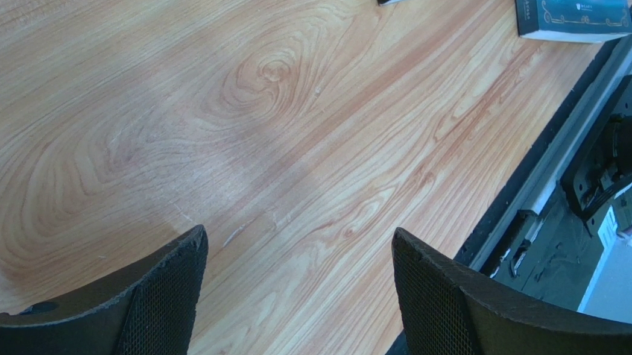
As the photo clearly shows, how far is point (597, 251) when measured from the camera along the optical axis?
0.388 meters

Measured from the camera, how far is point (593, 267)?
381mm

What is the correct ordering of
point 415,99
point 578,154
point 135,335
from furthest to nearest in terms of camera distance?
point 578,154 → point 415,99 → point 135,335

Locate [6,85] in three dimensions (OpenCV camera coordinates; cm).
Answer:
(-10.5, -3.1, 12.8)

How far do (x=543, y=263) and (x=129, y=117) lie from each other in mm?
331

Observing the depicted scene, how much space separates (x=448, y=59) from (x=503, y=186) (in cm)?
11.2

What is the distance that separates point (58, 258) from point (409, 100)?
20.1 cm

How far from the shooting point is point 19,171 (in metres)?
0.129

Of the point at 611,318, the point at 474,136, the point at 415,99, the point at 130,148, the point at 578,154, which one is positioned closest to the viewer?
the point at 130,148

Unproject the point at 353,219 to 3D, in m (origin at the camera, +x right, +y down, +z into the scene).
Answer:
(0.020, 0.023, 0.216)

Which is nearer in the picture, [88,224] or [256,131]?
[88,224]

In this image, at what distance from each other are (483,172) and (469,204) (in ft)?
0.096

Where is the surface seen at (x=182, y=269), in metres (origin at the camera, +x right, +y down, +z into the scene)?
(-0.041, 0.028, 0.117)

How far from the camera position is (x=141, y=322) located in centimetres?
8.7

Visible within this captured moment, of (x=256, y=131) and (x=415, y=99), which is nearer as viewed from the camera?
(x=256, y=131)

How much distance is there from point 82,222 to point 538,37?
0.354 metres

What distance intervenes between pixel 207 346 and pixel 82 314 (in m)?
0.110

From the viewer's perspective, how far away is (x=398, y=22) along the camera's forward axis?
0.240 metres

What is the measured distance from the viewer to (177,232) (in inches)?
6.29

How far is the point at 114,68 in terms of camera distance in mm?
148

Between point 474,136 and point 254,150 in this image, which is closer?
point 254,150

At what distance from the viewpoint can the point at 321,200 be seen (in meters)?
0.203

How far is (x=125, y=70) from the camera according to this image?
0.493 feet
